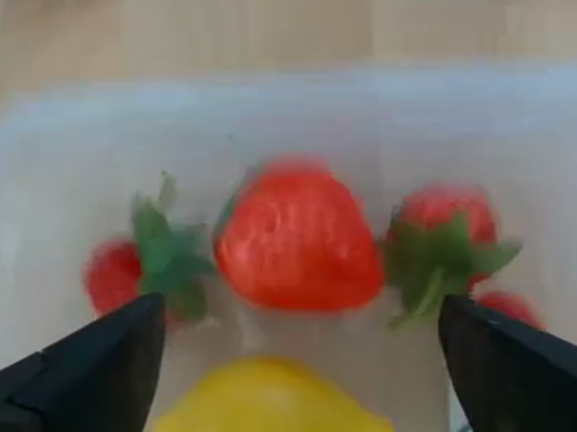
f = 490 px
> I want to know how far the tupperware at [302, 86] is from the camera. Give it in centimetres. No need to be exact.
17
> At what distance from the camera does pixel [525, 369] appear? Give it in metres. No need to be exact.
0.08
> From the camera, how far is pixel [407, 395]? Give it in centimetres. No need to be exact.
15
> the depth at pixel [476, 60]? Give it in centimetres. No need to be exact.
17
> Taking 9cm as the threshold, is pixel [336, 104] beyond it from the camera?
yes
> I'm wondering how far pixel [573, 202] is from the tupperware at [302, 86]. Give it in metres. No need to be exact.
0.10
